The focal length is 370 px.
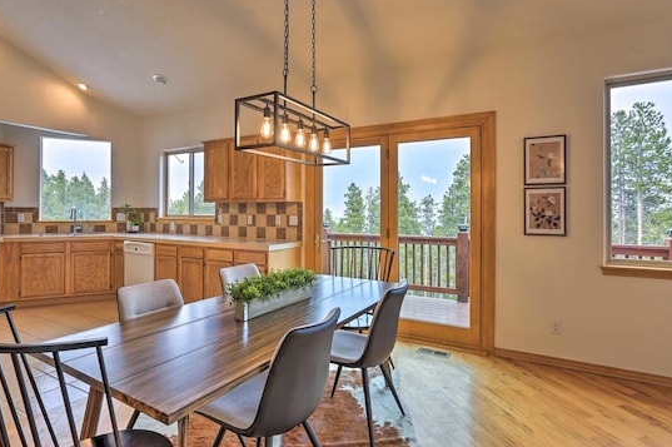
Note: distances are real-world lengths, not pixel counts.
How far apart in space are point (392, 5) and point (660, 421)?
11.1ft

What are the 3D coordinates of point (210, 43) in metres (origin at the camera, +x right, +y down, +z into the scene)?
(-1.30, -1.87, 3.75)

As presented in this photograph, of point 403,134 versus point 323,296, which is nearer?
point 323,296

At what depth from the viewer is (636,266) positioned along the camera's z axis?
2.94m

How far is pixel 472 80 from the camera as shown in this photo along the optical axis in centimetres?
338

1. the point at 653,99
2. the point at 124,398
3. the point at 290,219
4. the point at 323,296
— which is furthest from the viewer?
the point at 290,219

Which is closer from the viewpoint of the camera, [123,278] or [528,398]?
[528,398]

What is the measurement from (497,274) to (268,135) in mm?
2459

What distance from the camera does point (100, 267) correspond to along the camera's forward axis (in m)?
5.06

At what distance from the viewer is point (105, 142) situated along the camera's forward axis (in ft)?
18.2

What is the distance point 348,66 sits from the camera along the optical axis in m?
3.77

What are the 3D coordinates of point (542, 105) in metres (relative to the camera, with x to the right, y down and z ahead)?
(1.72, -0.99, 3.15)

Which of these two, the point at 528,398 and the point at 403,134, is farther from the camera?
the point at 403,134

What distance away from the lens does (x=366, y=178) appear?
3.92 m

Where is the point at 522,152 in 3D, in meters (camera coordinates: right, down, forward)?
(1.59, -0.62, 3.23)

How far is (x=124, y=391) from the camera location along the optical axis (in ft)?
3.68

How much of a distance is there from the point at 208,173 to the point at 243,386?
3603 millimetres

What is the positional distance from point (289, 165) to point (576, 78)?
276cm

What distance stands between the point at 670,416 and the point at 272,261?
3.23 m

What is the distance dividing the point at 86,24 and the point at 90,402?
12.9ft

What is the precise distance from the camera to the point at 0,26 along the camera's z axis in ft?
13.3

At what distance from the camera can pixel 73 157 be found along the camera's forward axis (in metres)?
5.40

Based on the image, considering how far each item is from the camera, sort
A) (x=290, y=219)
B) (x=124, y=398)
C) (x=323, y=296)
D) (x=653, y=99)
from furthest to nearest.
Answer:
(x=290, y=219) > (x=653, y=99) > (x=323, y=296) > (x=124, y=398)
